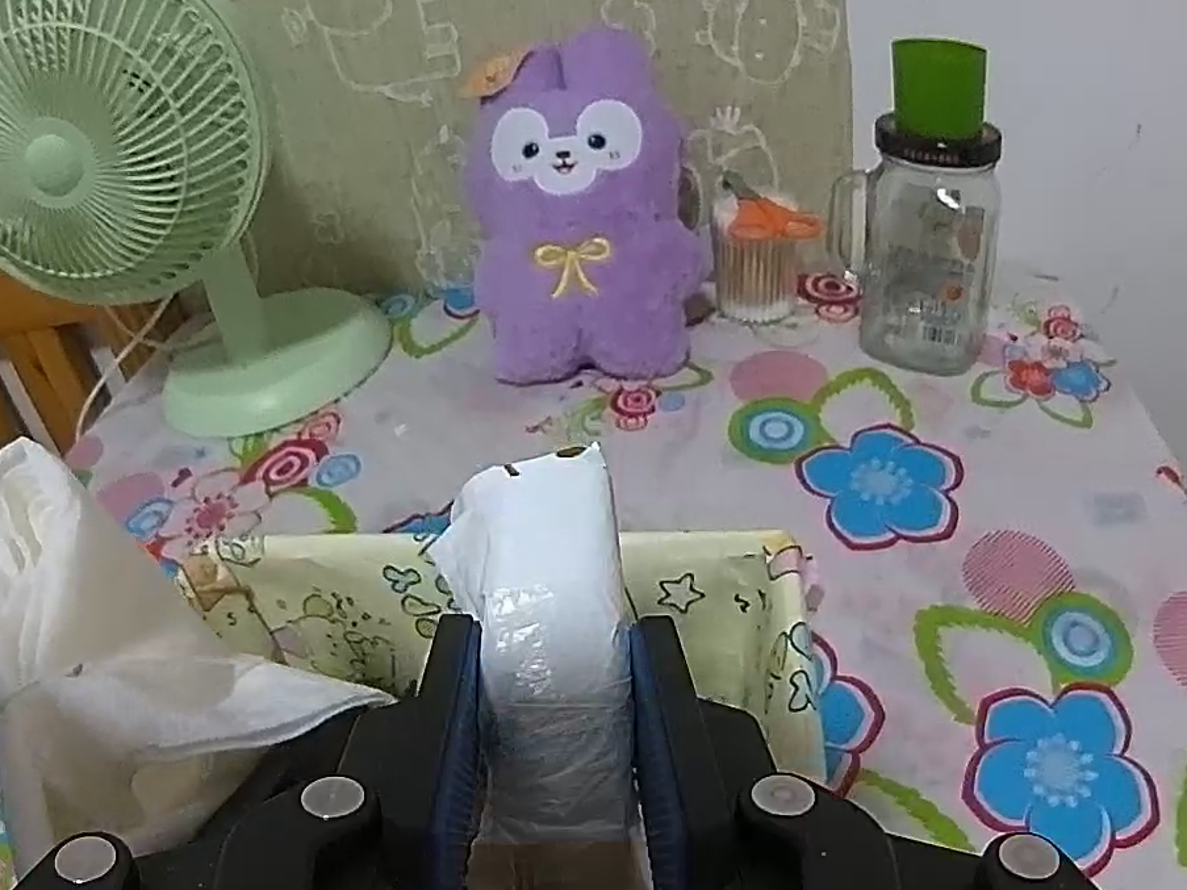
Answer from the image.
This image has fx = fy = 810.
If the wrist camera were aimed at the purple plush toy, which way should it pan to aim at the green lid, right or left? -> right
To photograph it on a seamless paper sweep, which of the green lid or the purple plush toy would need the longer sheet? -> the purple plush toy
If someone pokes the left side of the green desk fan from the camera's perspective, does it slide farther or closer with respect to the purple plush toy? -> closer
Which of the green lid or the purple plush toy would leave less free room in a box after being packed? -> the purple plush toy
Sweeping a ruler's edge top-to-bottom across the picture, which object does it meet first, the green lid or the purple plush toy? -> the green lid
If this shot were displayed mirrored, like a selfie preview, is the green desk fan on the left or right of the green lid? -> right
